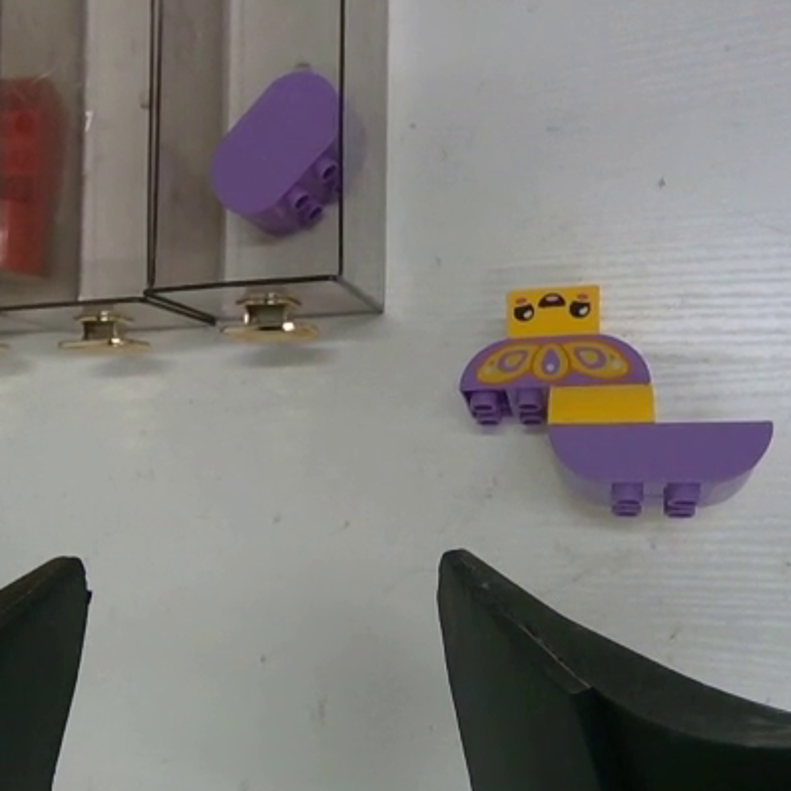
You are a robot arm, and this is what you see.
Would shifting the yellow lego near (x=552, y=311) a little to the left in the picture bring it closer to the purple lego near (x=277, y=172) there?
Answer:
Yes.
If the image's left-right axis were kept as is, which side of the yellow lego near (x=552, y=311) would the purple lego near (x=277, y=172) be on: right or left?
Answer:
Left.
Suppose two grippers wait at opposite side edges of the image. Which one, left or right, has the shorter reach to the yellow brick near (x=574, y=403)?
Answer:
Right.
If the yellow brick near (x=574, y=403) were pushed to the right in the image, would it end up nearer the photo's centre?
Answer:
No.
